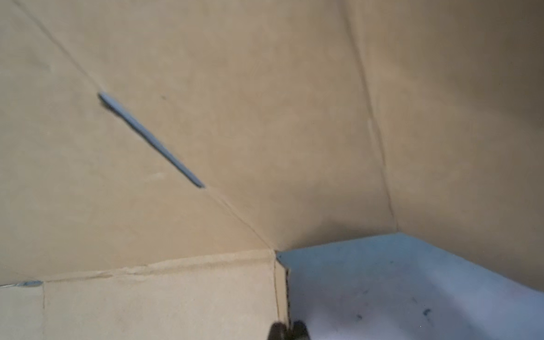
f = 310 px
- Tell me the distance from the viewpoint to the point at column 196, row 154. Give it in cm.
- Around 8.3 centimetres
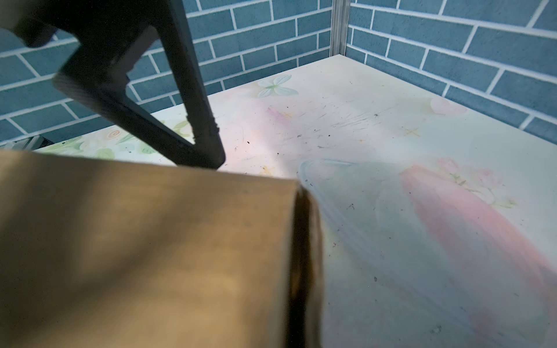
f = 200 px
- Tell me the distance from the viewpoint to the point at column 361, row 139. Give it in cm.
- Around 28.9 centimetres
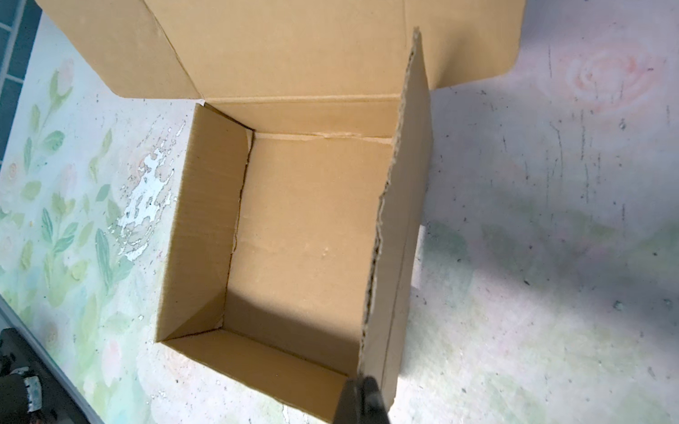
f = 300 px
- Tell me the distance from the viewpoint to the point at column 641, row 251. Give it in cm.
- Around 14.5 centimetres
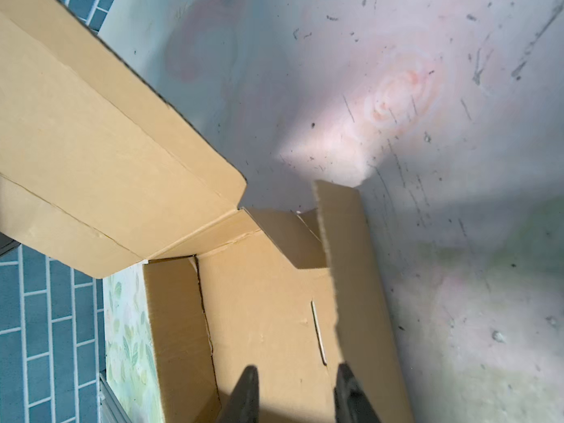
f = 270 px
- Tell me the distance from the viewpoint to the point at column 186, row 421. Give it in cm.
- Around 24.3 centimetres
